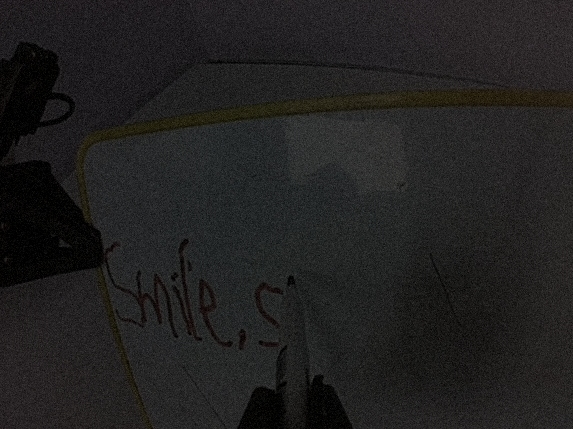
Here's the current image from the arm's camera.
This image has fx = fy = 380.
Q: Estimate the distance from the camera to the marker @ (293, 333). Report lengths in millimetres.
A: 116
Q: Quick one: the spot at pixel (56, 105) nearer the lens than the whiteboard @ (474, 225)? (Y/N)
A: N
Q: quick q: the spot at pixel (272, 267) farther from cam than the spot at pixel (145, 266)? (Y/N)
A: N
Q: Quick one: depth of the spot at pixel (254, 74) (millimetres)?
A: 617
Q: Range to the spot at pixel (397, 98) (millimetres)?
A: 117
